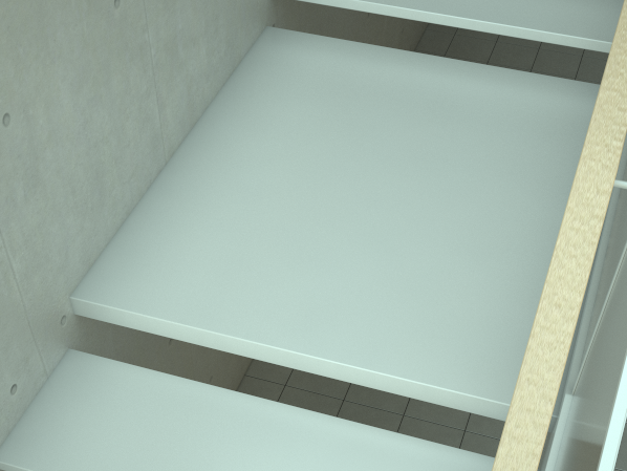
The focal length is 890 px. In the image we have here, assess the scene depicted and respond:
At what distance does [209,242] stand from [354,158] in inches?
26.7

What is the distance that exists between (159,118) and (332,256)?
79cm

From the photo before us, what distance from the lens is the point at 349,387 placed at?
4.70 meters

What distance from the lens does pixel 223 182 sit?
10.9 ft

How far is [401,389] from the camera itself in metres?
2.60

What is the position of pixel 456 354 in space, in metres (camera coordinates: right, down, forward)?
(0.42, 0.34, 2.65)

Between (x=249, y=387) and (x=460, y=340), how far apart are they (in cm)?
218

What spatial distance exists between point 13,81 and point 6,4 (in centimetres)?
17

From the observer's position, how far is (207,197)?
10.6ft

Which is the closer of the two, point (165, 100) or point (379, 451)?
point (379, 451)

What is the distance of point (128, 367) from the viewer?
2.80m

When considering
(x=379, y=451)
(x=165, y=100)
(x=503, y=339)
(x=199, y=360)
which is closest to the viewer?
(x=379, y=451)

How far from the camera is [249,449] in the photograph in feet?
8.34

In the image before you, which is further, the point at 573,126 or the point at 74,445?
the point at 573,126

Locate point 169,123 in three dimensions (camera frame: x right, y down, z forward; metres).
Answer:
(-0.50, -0.37, 3.37)

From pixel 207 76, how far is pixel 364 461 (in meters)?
1.71

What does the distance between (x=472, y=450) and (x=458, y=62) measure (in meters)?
1.74

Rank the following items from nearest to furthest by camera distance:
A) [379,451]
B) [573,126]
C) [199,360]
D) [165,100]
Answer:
[379,451] → [165,100] → [573,126] → [199,360]

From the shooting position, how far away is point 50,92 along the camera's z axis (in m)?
2.61

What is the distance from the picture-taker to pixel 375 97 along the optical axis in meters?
3.75

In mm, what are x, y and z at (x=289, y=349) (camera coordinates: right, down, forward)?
(-69, 324, 2662)

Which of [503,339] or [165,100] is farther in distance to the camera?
[165,100]

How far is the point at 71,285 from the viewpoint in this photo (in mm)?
2838
